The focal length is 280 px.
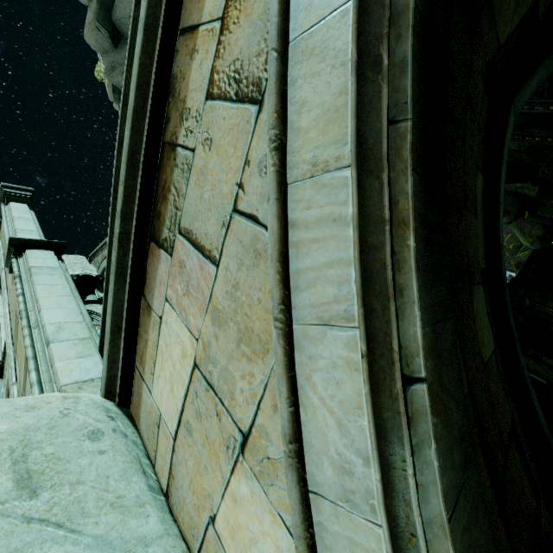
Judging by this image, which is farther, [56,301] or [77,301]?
[77,301]

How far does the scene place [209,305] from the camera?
1.80 metres

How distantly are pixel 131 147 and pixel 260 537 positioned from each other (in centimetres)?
283

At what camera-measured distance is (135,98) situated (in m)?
2.23

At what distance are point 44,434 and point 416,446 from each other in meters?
2.49

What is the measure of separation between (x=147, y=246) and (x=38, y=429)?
1578 mm

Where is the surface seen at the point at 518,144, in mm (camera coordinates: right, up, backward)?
(12153, 6631, -13914)

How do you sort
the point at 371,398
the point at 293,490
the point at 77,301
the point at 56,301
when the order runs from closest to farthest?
the point at 371,398 → the point at 293,490 → the point at 56,301 → the point at 77,301

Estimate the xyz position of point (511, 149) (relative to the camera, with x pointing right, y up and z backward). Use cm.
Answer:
(1253, 676, -1477)

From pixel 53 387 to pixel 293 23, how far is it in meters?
3.91

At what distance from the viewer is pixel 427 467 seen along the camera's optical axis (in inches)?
35.8

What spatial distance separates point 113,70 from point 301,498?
20575mm

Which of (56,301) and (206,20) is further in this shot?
(56,301)

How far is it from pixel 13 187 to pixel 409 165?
13.4 metres

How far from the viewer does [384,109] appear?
98 cm

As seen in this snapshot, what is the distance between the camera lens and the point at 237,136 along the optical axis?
1.62 meters

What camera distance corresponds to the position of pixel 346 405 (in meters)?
0.98

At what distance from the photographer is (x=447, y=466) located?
96 centimetres

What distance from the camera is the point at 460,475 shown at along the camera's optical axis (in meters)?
1.04

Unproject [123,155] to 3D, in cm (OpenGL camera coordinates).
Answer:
(-131, 104, -238)

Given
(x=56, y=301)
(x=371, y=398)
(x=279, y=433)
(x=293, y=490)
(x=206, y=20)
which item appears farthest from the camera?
(x=56, y=301)

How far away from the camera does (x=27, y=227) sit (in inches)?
311
